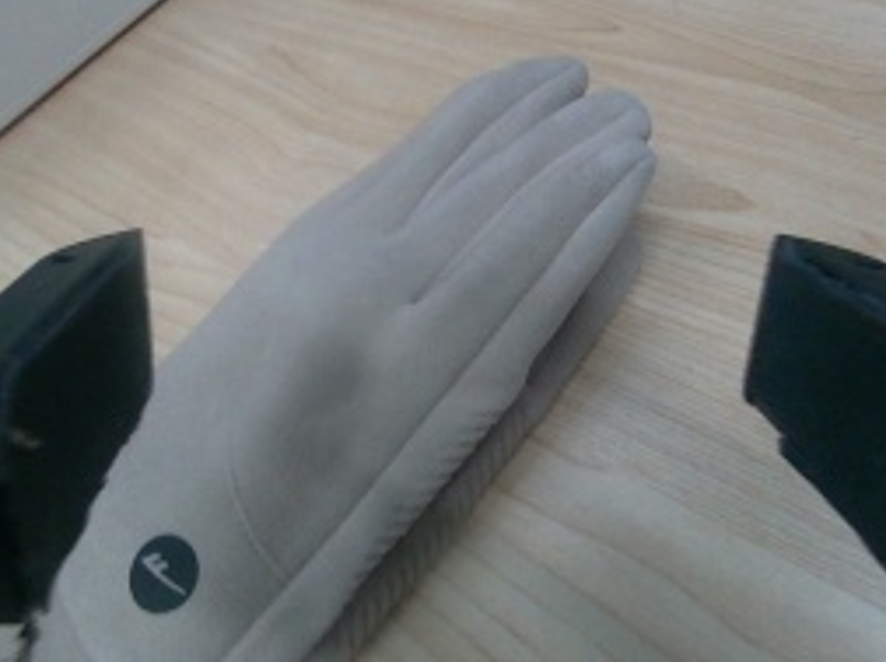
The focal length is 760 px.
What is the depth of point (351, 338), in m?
0.18
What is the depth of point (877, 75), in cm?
24.5
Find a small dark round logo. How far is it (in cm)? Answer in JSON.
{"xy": [166, 565], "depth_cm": 16.2}
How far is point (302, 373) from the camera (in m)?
0.18
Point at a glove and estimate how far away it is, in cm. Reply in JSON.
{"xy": [341, 383], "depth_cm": 17.7}
